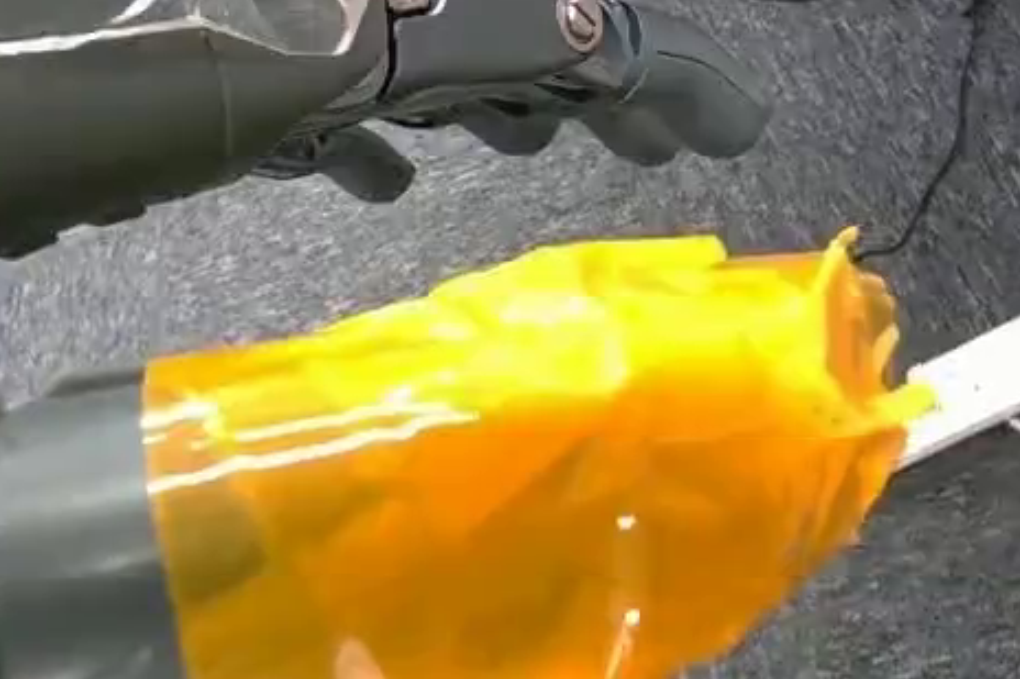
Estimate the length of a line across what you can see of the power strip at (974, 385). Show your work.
True size: about 6.8 cm
Edges: (957, 349), (993, 424)
Size in pixels = sqrt((993 - 957)^2 + (424 - 349)^2) = 83 px
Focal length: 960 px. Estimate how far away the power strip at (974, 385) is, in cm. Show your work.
Depth = focal length * true size / size in pixels = 960 * 6.8 / 83 = 78.7 cm
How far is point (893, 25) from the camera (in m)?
1.018
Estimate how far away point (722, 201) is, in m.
0.989
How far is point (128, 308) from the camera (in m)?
1.214
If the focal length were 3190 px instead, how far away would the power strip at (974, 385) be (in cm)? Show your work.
Depth = focal length * true size / size in pixels = 3190 * 6.8 / 83 = 261.3 cm
